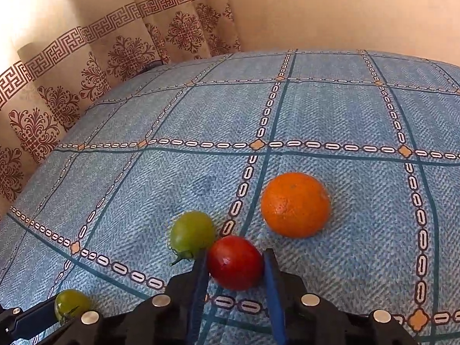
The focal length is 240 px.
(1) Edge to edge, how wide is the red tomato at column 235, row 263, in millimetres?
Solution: 30 mm
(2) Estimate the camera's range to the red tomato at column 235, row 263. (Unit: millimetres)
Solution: 111 mm
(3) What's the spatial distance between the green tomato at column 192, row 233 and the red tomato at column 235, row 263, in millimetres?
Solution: 34 mm
